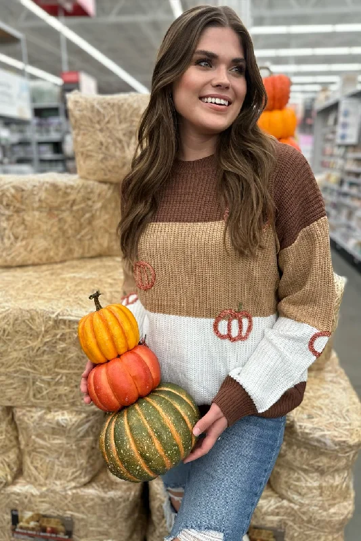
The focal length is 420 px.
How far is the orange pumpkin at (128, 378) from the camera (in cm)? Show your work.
Opposite edges: (88, 396), (159, 362)
Actual span ≈ 19.0 cm
Span in the image = √((159 - 88)² + (396 - 362)²) = 79 px
Depth = focal length × actual span / span in the image = 420 × 19.0 / 79 = 101.0 cm
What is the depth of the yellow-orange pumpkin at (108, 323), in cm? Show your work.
Opposite edges: (97, 291), (97, 365)
Actual span ≈ 18.3 cm
Span in the image = 365 - 291 = 74 px
Depth = focal length × actual span / span in the image = 420 × 18.3 / 74 = 103.9 cm
